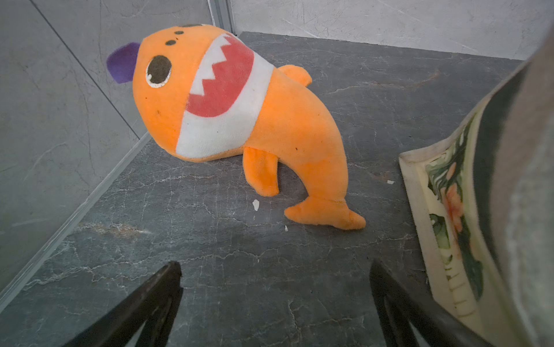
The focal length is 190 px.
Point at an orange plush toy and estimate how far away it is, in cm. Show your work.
Pixel: (220, 105)
Edge pixels: (121, 48), (347, 171)
Size in pixels = sqrt((347 - 121)**2 + (171 - 48)**2) = 257 px
True size ~ 20.7 cm
Depth = focal length * true size / size in pixels = 190 * 20.7 / 257 = 15.3 cm
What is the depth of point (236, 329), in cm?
12.6
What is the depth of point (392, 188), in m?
0.177
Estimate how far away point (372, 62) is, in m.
0.305
